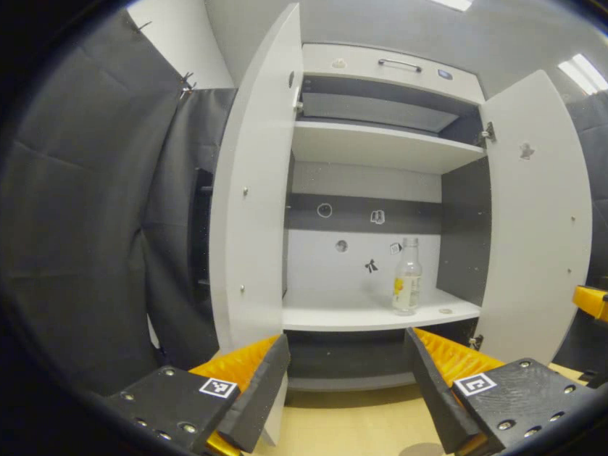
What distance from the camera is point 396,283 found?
49.8 cm

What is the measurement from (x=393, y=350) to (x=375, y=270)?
314 millimetres

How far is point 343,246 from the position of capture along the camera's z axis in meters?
0.728

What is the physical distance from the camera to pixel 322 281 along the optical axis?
73.6cm

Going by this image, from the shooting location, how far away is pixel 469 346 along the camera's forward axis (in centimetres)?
43.2

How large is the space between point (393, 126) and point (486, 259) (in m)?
0.587

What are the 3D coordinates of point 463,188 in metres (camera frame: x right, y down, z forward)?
(0.478, -0.133, 0.570)

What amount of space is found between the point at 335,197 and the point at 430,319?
0.494 metres

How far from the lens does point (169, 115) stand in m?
0.915

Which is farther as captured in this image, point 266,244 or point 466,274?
point 466,274

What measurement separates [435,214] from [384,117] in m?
0.416

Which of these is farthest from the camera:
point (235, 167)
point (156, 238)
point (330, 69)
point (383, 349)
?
point (156, 238)

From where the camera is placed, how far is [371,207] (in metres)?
0.718

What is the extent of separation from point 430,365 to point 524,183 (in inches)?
19.52

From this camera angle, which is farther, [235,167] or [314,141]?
[314,141]

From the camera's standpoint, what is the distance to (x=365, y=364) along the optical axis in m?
0.547

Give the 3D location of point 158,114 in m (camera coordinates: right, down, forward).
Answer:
(-0.746, -0.604, 0.837)

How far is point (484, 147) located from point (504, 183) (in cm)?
13.9

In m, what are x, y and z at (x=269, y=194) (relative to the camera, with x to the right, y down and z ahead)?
(-0.048, -0.052, 0.319)

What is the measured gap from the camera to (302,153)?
649 mm

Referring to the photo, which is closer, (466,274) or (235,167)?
(235,167)

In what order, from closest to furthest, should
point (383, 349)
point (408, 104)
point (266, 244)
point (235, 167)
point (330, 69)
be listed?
point (235, 167), point (266, 244), point (330, 69), point (408, 104), point (383, 349)

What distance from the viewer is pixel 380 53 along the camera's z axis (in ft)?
1.400
